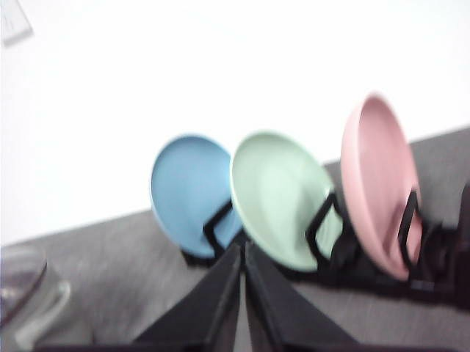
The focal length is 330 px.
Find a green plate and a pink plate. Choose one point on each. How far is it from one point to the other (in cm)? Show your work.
Green plate: pixel (280, 185), depth ≈ 49.0 cm
Pink plate: pixel (379, 176), depth ≈ 42.0 cm
Offset across the image ≈ 11.7 cm
Depth offset = 49.0 − 42.0 = 7.0 cm
Distance = √(offset across the image² + depth offset²) = √(11.7² + 7.0²) = 13.6 cm
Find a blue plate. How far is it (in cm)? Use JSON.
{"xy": [189, 182], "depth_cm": 55.9}
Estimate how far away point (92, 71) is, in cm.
75.3
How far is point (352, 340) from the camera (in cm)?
7.0
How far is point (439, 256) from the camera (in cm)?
38.4
